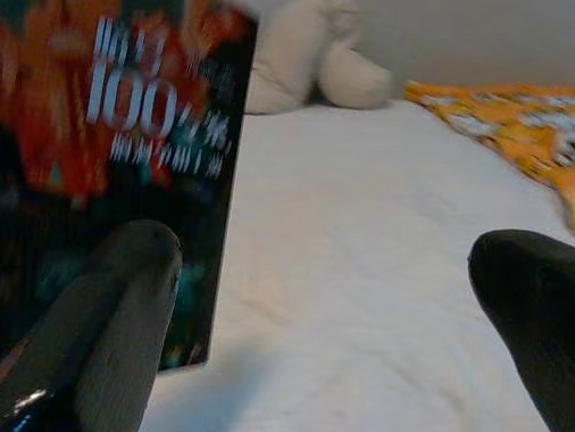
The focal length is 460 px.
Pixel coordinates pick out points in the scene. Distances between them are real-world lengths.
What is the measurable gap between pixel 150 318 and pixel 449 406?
1.014 ft

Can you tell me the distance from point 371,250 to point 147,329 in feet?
1.552

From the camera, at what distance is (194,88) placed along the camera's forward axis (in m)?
0.224

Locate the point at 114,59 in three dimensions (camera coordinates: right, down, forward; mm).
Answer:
(-74, -66, 196)

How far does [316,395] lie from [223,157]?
0.196 m

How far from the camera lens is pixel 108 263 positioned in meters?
0.078

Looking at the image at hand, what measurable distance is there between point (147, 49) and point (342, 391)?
268mm

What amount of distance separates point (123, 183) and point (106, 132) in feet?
0.079

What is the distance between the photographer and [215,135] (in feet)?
0.781

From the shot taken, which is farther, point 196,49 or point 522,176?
point 522,176

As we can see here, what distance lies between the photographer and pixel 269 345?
390 millimetres

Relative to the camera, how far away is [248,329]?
409mm

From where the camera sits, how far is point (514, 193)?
0.684 meters

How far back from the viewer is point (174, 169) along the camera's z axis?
0.227 meters

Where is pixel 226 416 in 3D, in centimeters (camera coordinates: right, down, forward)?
(-4.2, 14.0, 32.7)

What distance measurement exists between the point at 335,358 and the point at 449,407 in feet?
0.297

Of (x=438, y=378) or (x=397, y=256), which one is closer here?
(x=438, y=378)

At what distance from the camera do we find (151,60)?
20.7 centimetres

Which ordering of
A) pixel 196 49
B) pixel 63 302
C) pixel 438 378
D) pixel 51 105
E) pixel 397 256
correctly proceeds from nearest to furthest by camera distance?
pixel 63 302 → pixel 51 105 → pixel 196 49 → pixel 438 378 → pixel 397 256

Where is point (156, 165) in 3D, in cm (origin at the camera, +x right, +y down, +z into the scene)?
(-6.2, -2.4, 22.0)

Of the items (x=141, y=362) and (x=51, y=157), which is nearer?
(x=141, y=362)

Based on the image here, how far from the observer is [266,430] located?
318 mm

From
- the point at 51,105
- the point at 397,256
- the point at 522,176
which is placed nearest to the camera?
the point at 51,105
